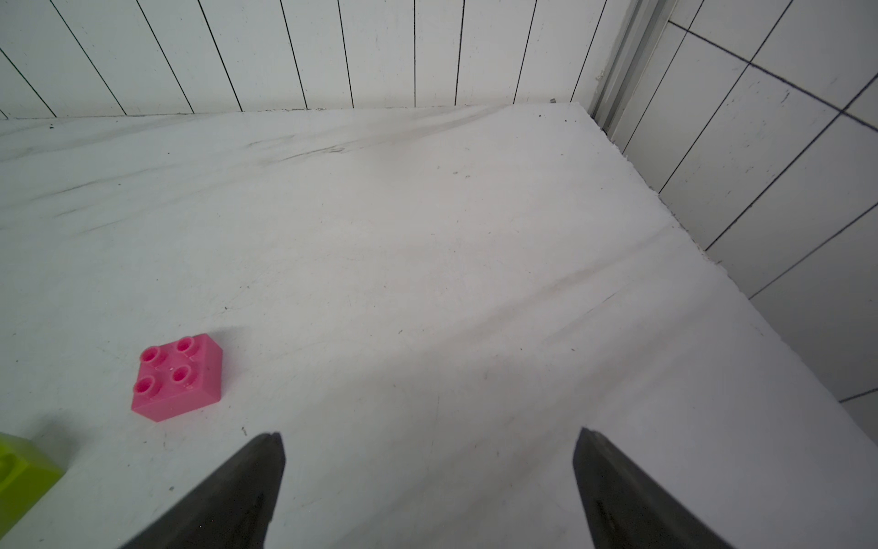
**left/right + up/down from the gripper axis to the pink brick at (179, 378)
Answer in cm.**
13.0 cm left and 2.8 cm down

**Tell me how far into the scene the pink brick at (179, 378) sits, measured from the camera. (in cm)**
about 15.9 cm

